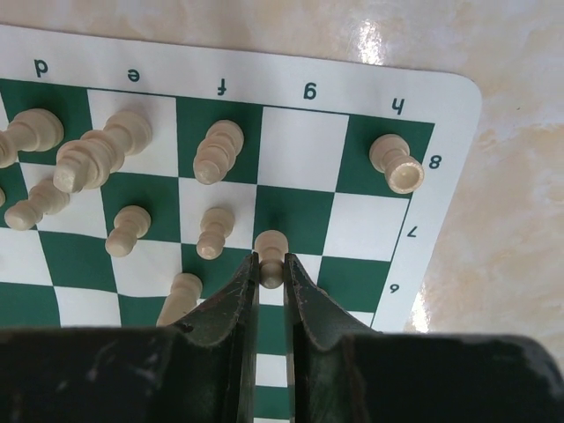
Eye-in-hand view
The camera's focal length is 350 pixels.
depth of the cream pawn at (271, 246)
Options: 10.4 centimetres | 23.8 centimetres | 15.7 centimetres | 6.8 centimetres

15.7 centimetres

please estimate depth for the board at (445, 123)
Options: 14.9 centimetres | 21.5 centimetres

14.9 centimetres

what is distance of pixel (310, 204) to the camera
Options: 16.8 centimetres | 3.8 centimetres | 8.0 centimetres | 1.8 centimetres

16.8 centimetres

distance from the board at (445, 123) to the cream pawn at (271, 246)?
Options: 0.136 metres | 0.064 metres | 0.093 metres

0.093 metres

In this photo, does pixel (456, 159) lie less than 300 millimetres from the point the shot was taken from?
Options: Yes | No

Yes

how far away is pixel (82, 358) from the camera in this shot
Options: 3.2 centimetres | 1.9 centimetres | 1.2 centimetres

3.2 centimetres

